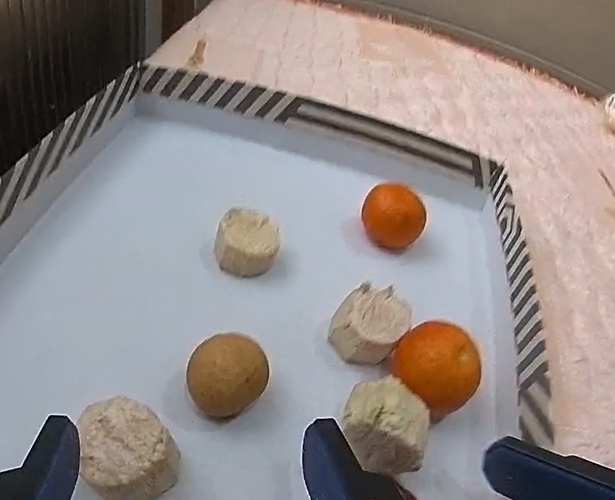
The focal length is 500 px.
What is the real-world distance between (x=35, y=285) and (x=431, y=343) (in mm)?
155

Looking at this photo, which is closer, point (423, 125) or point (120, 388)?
point (120, 388)

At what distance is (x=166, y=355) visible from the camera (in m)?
0.174

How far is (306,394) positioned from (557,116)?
487mm

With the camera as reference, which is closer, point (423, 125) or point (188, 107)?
point (188, 107)

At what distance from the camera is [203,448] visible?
151mm

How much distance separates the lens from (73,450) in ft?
0.332

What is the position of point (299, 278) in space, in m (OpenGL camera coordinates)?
(-0.003, -0.012, -0.218)

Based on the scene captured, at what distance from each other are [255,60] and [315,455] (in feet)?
1.205

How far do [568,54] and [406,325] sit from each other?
2.580ft

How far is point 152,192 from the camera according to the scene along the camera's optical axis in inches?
9.45

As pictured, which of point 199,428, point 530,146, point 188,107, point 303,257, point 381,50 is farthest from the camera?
point 381,50

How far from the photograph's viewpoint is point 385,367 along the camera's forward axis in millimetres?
193

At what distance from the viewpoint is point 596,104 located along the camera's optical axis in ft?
1.987

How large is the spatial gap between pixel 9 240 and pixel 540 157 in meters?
0.402

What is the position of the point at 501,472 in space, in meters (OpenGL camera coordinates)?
(0.060, -0.061, -0.129)

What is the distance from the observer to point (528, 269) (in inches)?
8.22

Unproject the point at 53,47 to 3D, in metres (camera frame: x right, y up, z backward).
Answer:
(-0.258, 0.228, -0.459)

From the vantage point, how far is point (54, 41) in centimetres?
45.8

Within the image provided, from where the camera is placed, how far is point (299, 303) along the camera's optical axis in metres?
0.208

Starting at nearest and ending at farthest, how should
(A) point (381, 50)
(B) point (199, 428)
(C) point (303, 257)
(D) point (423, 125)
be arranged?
(B) point (199, 428) < (C) point (303, 257) < (D) point (423, 125) < (A) point (381, 50)

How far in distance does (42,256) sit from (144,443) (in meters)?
0.110

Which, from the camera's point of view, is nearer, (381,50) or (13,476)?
(13,476)
